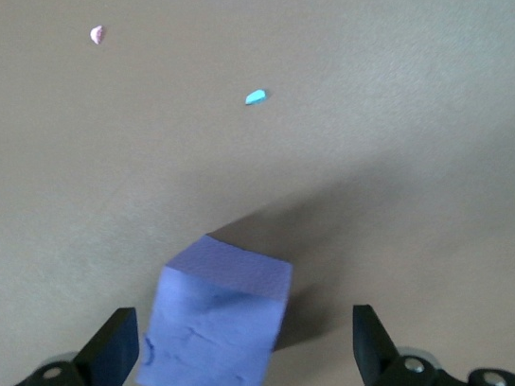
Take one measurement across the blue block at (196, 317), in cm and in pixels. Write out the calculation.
Real size ~ 5.8 cm
Edges: (154, 304), (273, 342)
Size in the image = sqrt((273 - 154)**2 + (342 - 304)**2) = 125 px
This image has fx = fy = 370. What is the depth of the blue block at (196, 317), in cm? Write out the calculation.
Distance = focal length * real size / size in the image = 370 * 5.8 / 125 = 17.2 cm
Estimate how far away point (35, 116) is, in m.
0.237
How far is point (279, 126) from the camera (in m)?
0.215
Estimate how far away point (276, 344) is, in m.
0.226
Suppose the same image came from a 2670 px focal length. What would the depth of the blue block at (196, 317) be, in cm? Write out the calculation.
Distance = focal length * real size / size in the image = 2670 * 5.8 / 125 = 123.9 cm
